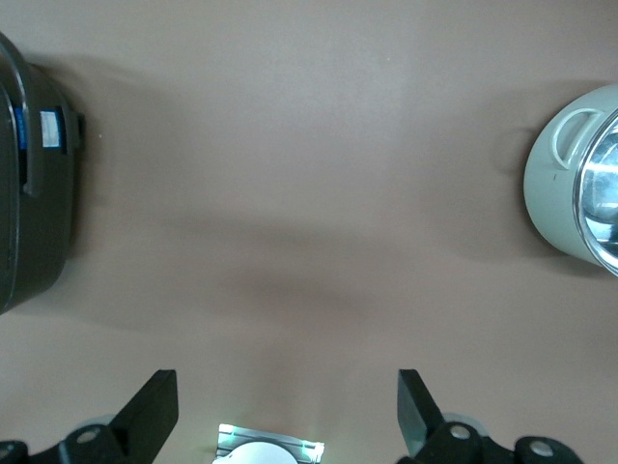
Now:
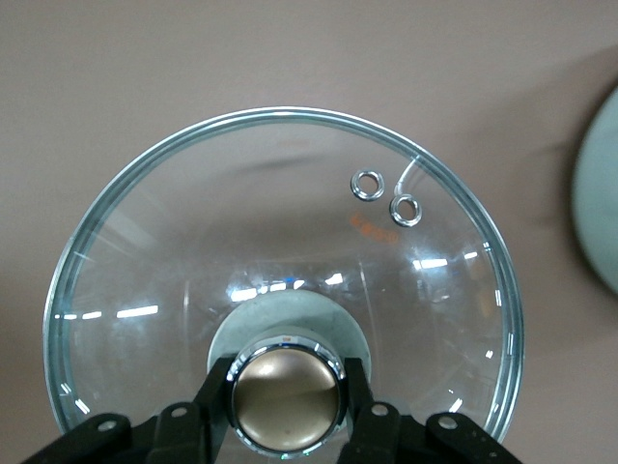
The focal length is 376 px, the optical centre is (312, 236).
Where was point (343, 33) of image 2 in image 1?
[429, 20]
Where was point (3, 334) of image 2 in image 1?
[173, 134]
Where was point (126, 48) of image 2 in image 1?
out of view
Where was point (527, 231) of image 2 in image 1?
[495, 174]
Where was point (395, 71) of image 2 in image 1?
[451, 52]
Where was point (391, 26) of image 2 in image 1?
[458, 25]
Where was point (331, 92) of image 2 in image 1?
[411, 53]
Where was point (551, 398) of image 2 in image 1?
[476, 283]
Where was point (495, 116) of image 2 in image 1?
[499, 98]
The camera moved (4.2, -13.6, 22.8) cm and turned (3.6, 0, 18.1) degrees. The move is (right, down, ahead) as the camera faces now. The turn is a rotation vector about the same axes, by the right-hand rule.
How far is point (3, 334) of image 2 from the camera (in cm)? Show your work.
Match in image 1: (173, 134)
Lens distortion: small
With the camera's turn undone = (173, 134) rotated by (-3.6, 0, -18.1) degrees = (154, 206)
Shift in x = 154 - 3 = 151 px
Pixels from centre = 154 - 312 = -158 px
Depth = (focal length * move right - pixels from centre * move ahead) / shift = (376 * 4.2 - (-158) * 22.8) / 151 = (1579.2 - (-3602.4)) / 151 = 5181.6 / 151 = 34.3 cm
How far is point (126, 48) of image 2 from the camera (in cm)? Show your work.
Match in image 1: out of view, so can't triangulate
Estimated depth ≈ 30.2 cm
